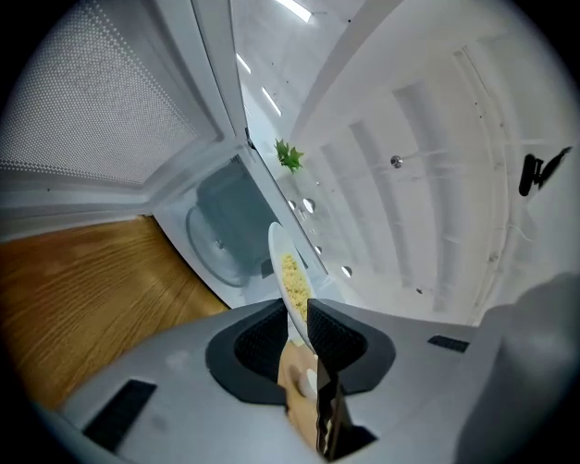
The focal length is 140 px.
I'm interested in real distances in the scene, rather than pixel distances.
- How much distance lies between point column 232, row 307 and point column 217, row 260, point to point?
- 115 millimeters
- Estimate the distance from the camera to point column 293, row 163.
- 325 millimeters
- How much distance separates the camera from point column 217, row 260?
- 310 millimeters
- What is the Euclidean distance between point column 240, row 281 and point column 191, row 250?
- 153 millimeters
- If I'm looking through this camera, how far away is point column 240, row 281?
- 347 millimeters
